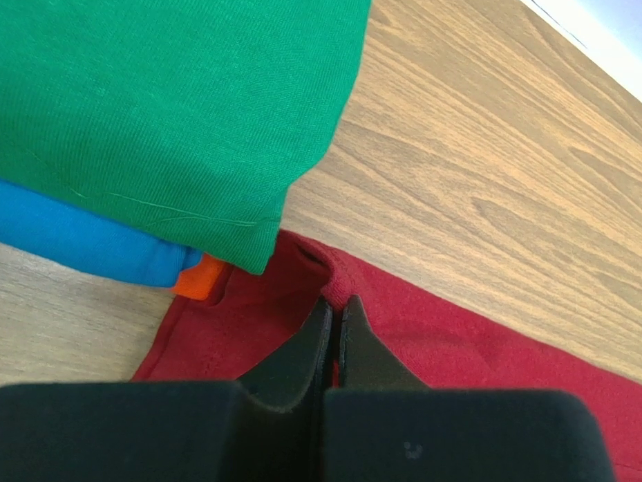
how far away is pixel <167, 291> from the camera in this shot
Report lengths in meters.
That's 0.201 m.
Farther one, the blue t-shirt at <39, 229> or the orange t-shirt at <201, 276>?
The farther one is the orange t-shirt.
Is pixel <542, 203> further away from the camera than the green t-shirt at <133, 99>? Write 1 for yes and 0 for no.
1
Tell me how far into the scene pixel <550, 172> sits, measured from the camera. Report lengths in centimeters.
I'd say 28.3 cm.
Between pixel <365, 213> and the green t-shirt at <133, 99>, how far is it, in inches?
It's about 5.7 in.
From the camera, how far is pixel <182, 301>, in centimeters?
I'd estimate 20.1 cm.
